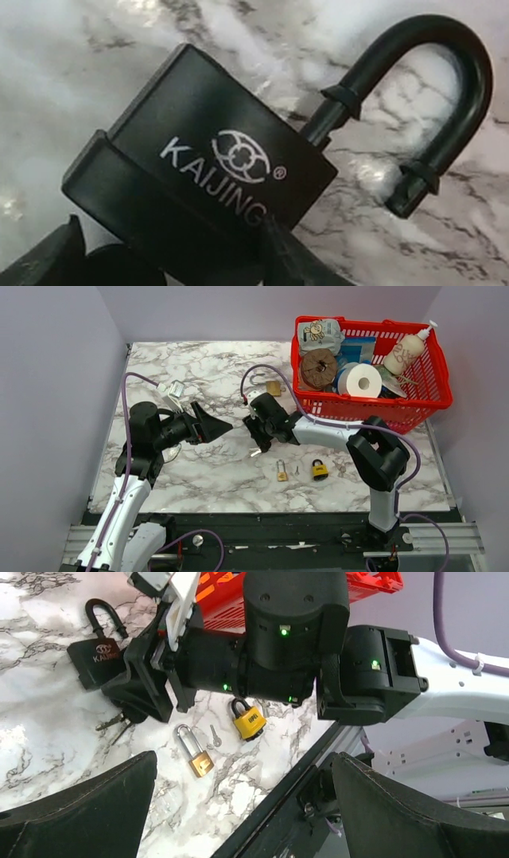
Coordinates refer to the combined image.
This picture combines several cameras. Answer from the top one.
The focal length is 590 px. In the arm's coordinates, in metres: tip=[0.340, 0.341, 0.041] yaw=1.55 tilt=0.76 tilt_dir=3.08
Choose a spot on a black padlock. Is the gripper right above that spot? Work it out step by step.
Black padlock: at (199, 167)
Spot straight below the gripper: (171, 241)
Gap right in the image ≈ 0.008 m
Gap up in the image ≈ 0.019 m
Image right, in the arm's axes = (cos(yaw), sin(yaw)) = (cos(1.55), sin(1.55)) = (0.021, 1.000)
Image up, in the arm's axes = (-sin(yaw), cos(yaw)) = (-1.000, 0.021)
Move = gap right * image right + gap up * image up = 0.008 * (0.021, 1.000) + 0.019 * (-1.000, 0.021) = (-0.019, 0.008) m
New position = tip + move = (0.340, 0.341) + (-0.019, 0.008) = (0.321, 0.349) m
Length of the move = sqrt((-0.019)^2 + 0.008^2) = 0.021 m
Lined up (within 0.02 m)? 0.021 >= 0.02, so no
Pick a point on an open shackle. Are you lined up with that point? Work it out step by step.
Open shackle: at (478, 84)
Spot straight below the gripper: (171, 241)
Gap right in the image ≈ 0.086 m
Gap up in the image ≈ 0.038 m
Image right, in the arm's axes = (cos(yaw), sin(yaw)) = (cos(1.55), sin(1.55)) = (0.021, 1.000)
Image up, in the arm's axes = (-sin(yaw), cos(yaw)) = (-1.000, 0.021)
Move = gap right * image right + gap up * image up = 0.086 * (0.021, 1.000) + 0.038 * (-1.000, 0.021) = (-0.036, 0.087) m
New position = tip + move = (0.340, 0.341) + (-0.036, 0.087) = (0.304, 0.428) m
Length of the move = sqrt((-0.036)^2 + 0.087^2) = 0.094 m
Lined up (within 0.02 m)? 0.094 >= 0.02, so no
